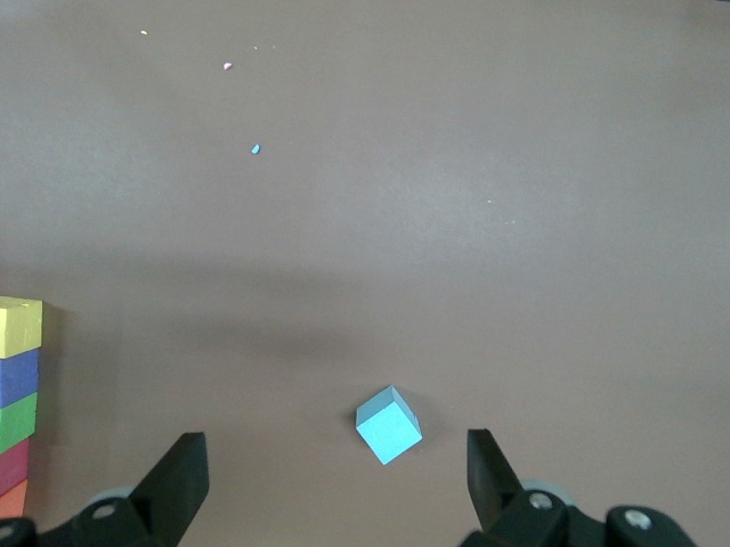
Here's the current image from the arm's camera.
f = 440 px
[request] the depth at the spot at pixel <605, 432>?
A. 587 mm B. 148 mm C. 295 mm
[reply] A.
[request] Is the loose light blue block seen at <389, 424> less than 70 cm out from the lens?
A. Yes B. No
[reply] A.
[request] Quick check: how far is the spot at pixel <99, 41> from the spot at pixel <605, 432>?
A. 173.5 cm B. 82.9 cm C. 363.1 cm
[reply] B.
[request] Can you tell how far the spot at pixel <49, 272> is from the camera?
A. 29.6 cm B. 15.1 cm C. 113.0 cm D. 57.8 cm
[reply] D.
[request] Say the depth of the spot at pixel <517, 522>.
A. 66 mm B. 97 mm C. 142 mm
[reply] B.
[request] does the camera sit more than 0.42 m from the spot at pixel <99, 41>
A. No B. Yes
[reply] B.
